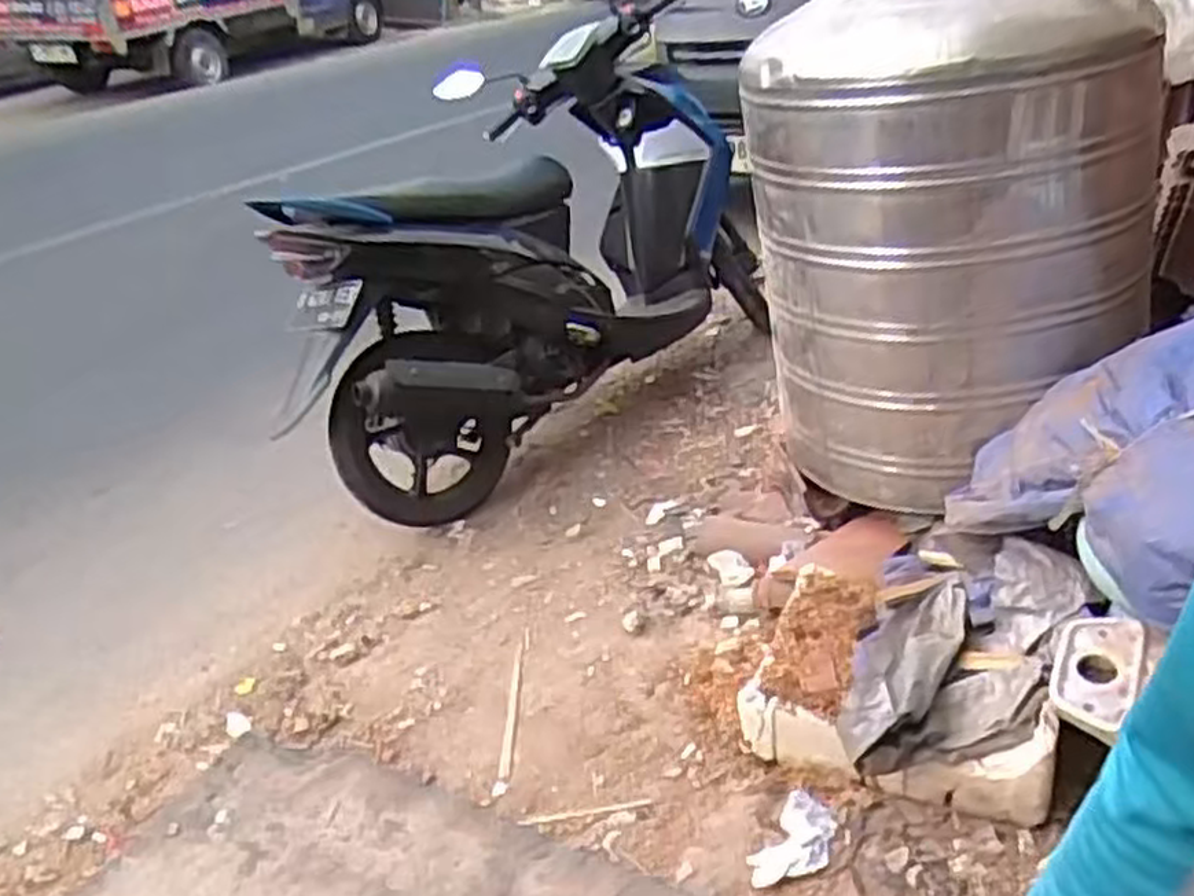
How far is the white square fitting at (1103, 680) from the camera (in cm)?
140.9
